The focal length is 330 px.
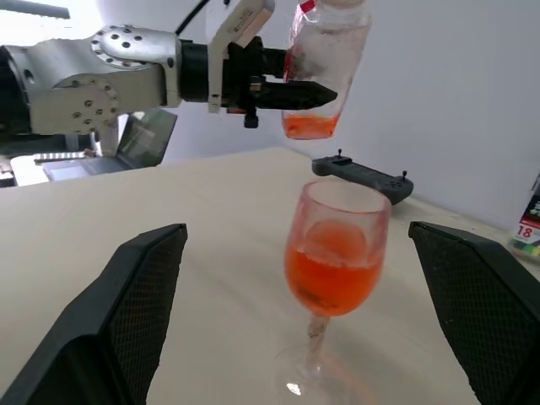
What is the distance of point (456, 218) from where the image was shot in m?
0.63

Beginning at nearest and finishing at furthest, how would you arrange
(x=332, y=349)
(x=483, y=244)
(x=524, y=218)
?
(x=483, y=244)
(x=332, y=349)
(x=524, y=218)

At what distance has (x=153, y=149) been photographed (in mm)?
1047

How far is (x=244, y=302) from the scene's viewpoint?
1.186 feet

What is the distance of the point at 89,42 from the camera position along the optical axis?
25.9 centimetres

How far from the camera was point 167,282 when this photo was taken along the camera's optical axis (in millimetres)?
85

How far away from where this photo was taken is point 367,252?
0.722ft

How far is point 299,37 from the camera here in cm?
27.6

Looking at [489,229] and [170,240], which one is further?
[489,229]

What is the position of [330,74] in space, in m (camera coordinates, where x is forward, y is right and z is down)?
(0.295, 0.057, -0.114)

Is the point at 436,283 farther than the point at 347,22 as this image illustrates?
No

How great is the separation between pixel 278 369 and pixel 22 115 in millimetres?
285

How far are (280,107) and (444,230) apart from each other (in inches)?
9.55

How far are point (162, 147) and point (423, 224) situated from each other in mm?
1003

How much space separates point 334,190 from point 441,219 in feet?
1.54

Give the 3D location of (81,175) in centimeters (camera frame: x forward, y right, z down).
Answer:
(95.0, -53.4, -8.0)

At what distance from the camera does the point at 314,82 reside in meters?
0.30

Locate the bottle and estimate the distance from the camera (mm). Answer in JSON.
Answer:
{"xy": [325, 63], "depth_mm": 287}
